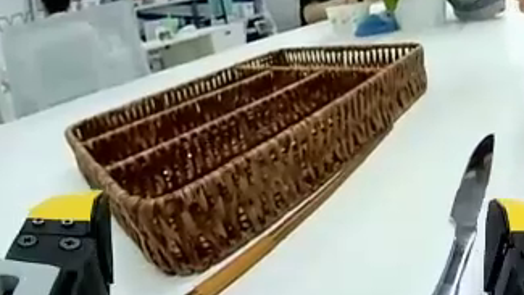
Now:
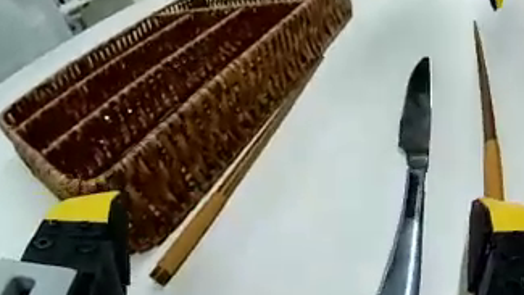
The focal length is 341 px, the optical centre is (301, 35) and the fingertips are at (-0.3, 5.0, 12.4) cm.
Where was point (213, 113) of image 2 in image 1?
[279, 164]
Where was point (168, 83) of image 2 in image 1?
[240, 131]
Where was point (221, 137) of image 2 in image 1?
[282, 187]
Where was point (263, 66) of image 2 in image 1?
[333, 129]
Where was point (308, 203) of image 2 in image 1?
[353, 259]
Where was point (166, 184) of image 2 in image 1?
[221, 220]
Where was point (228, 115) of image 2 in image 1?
[292, 168]
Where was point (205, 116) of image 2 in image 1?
[271, 166]
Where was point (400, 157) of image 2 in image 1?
[449, 228]
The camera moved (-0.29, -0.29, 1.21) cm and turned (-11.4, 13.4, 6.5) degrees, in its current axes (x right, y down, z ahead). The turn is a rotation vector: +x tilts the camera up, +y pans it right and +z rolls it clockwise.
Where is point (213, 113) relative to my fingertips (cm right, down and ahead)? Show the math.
Match in image 1: (279, 164)
Lens distortion: too large to triangulate
Depth ~ 18.9 cm
Right of the camera ~ -5.1 cm
Down from the camera ~ 4.5 cm
Offset = (right, down, depth) - fingertips = (-5.1, 4.5, 18.9) - (-0.3, 5.0, 12.4) = (-4.8, -0.5, 6.5) cm
Between the fingers? no
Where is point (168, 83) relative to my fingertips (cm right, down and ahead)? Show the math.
Match in image 1: (240, 131)
Lens distortion: small
Corrected for the turn = (240, 131) rotated by (11.4, -13.4, -6.5) degrees = (165, 76)
Disparity in y = 76 - 83 = -7 px, too small to triangulate
Depth ~ 26.0 cm
Right of the camera ~ -10.8 cm
Down from the camera ~ 3.9 cm
Offset = (right, down, depth) - fingertips = (-10.8, 3.9, 26.0) - (-0.3, 5.0, 12.4) = (-10.5, -1.1, 13.6) cm
Between the fingers? no
